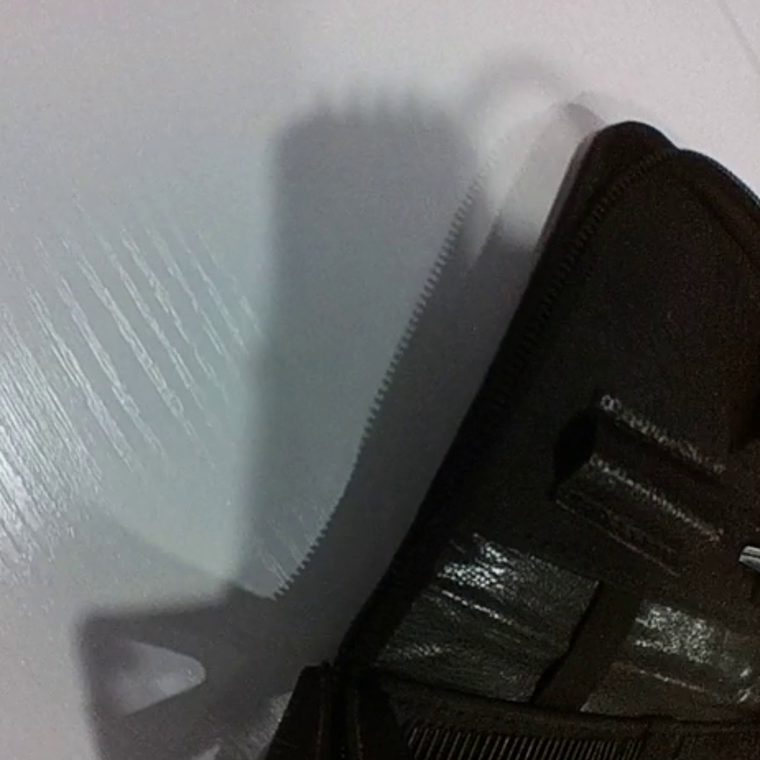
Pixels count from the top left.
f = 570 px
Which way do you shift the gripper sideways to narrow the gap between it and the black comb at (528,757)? right
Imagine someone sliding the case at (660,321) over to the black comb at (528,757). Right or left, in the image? left
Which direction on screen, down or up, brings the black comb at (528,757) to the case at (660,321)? up
